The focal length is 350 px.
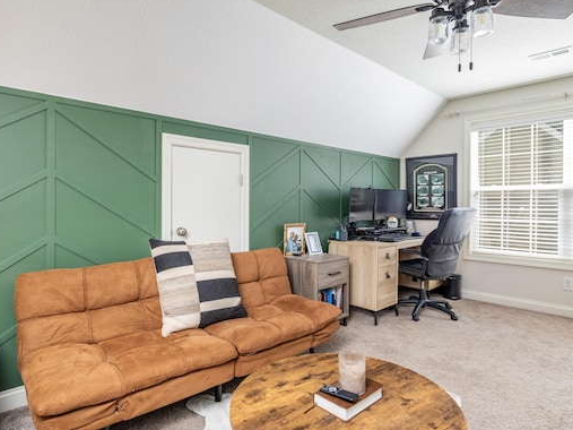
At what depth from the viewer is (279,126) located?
3.46m

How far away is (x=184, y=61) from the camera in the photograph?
2.51 metres

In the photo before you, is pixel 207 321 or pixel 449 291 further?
pixel 449 291

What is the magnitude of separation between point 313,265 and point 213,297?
105 centimetres

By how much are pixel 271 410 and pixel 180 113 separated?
7.52 ft

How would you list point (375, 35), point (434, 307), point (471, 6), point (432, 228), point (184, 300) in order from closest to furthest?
point (471, 6)
point (184, 300)
point (375, 35)
point (434, 307)
point (432, 228)

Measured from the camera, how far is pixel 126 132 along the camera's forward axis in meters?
2.58

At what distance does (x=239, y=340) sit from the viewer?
6.80 feet

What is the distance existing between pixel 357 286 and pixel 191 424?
2.15 metres

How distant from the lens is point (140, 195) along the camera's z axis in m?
2.66

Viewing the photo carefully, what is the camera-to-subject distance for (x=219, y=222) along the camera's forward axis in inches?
123

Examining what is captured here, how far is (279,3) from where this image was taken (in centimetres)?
237

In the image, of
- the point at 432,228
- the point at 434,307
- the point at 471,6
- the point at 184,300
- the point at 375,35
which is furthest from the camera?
the point at 432,228

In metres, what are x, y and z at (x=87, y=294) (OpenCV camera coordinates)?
(-1.20, 0.48, 2.15)

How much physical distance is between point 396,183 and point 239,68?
3168 mm

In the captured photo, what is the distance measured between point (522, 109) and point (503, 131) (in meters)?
0.31

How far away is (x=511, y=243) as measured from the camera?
165 inches

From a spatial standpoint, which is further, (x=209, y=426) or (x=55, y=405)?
(x=209, y=426)

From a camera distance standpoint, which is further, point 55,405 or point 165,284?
point 165,284

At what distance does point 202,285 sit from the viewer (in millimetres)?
2360

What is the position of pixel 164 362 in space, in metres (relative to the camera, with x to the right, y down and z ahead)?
(-0.61, 0.74, 1.77)

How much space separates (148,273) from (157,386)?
33.6 inches

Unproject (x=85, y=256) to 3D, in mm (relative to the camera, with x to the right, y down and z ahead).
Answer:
(-1372, 281, 2421)
